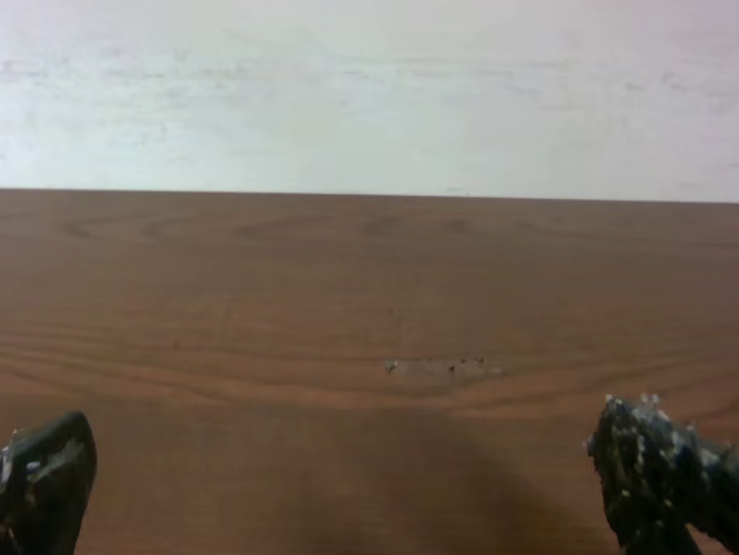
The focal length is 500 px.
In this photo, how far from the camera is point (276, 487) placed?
27.1 cm

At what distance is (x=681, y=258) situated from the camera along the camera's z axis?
0.50 metres

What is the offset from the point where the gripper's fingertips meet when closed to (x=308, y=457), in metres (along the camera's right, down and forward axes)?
(-0.028, 0.070, 0.195)

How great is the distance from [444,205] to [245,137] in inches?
9.68

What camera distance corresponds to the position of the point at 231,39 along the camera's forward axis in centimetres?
52.3

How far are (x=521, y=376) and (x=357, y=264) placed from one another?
0.19 metres

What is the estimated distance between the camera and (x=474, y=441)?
30.5cm

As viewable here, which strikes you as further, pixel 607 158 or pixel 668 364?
pixel 607 158

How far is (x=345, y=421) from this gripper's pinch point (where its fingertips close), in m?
0.23

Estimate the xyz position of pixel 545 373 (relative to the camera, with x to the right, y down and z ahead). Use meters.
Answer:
(0.122, 0.067, 0.358)

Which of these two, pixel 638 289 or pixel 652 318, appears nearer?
pixel 652 318

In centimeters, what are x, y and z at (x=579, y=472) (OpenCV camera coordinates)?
(11.7, 11.0, 29.0)

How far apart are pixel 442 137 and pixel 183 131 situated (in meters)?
0.30

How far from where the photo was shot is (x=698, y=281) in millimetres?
468

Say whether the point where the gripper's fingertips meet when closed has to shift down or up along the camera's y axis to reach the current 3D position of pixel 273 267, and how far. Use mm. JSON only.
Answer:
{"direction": "up", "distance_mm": 44}

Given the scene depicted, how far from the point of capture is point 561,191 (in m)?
0.61

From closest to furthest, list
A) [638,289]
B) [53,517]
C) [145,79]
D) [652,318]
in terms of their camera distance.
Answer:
[53,517] < [652,318] < [638,289] < [145,79]

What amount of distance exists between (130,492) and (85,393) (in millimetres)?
93

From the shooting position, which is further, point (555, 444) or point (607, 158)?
point (607, 158)

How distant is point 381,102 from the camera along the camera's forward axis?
557 mm

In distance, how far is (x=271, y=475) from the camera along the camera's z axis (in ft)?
0.91

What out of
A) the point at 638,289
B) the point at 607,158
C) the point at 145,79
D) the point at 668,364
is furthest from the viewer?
the point at 607,158

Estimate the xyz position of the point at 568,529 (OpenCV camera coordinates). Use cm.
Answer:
(10.0, 12.8, 26.0)

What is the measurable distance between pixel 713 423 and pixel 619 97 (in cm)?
37.1

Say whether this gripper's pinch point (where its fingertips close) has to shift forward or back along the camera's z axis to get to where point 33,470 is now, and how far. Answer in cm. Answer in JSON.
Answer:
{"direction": "back", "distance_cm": 2.0}

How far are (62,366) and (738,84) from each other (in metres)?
0.70

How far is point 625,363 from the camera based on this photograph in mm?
371
